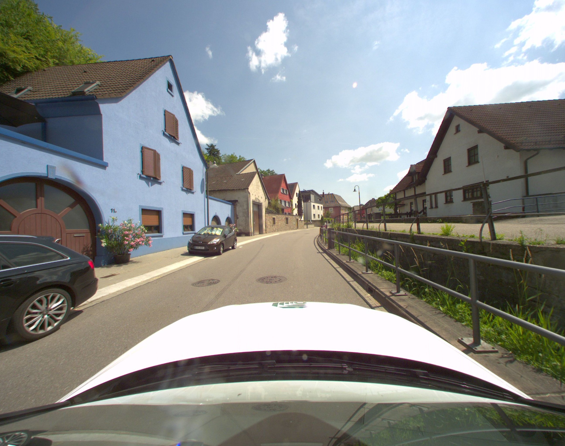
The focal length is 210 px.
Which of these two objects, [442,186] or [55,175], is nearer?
[55,175]

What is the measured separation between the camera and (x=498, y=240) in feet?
11.4

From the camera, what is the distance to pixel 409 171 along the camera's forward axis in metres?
24.6

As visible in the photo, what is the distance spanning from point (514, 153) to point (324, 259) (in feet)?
45.3

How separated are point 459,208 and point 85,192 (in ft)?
76.7

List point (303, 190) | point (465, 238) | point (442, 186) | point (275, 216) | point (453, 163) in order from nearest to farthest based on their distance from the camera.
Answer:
point (465, 238), point (453, 163), point (442, 186), point (275, 216), point (303, 190)

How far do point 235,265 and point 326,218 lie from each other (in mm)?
66439

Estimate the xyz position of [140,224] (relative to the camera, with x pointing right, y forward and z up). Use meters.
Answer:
(-7.00, 10.11, -0.11)

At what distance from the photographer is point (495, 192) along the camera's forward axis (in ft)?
46.0

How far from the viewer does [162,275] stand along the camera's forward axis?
22.0ft

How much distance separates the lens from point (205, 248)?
10.1 meters

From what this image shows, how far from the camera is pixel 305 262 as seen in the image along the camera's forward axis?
809 cm

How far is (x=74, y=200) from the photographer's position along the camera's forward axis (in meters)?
8.40

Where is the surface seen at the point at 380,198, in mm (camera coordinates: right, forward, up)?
(17256, 38961, 4205)

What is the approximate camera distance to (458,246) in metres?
4.07

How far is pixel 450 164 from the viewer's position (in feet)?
60.4

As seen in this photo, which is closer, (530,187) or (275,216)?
(530,187)

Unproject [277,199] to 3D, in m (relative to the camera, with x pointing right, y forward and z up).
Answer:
(-1.78, 40.95, 4.18)

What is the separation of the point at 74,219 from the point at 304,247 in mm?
10882

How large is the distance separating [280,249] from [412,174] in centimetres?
2057

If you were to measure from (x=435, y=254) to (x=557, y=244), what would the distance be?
2153mm

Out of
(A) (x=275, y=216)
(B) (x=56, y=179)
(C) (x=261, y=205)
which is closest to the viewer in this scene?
(B) (x=56, y=179)

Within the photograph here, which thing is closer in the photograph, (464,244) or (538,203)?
(464,244)
